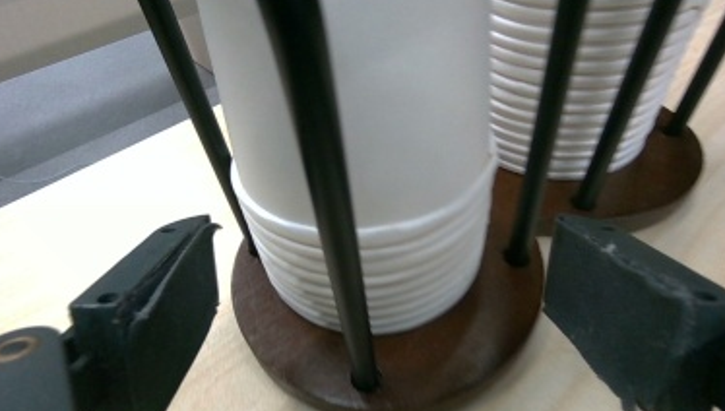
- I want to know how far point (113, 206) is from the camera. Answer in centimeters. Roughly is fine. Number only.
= 19
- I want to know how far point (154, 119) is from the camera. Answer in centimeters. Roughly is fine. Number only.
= 156
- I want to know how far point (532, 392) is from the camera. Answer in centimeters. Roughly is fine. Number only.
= 12
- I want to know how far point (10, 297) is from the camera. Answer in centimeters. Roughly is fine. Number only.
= 16
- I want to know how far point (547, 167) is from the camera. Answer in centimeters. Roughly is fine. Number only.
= 11
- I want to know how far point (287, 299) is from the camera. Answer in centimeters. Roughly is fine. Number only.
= 13
